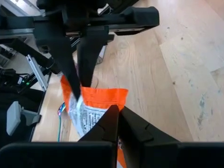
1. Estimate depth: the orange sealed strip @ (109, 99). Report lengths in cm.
Approx. 11.2 cm
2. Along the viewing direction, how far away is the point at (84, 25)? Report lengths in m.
Approx. 0.144 m
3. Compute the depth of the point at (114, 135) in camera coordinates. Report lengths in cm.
Approx. 6.3 cm
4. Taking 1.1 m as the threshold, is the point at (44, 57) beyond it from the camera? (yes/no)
No
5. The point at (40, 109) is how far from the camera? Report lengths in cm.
Approx. 49.6 cm
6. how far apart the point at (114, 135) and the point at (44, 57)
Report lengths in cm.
Approx. 59.9 cm
